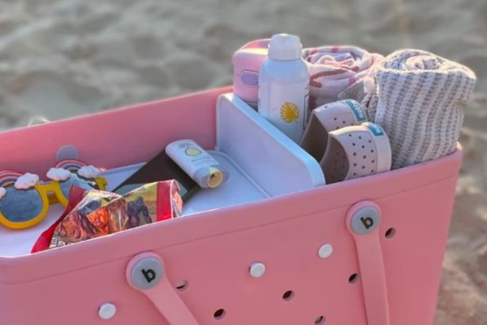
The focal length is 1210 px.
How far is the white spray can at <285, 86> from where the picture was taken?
1.22m
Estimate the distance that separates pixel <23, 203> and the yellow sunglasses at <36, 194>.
0.02m
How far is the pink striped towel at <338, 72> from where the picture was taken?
1.28m
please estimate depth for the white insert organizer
1.30m
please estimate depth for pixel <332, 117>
1.19m
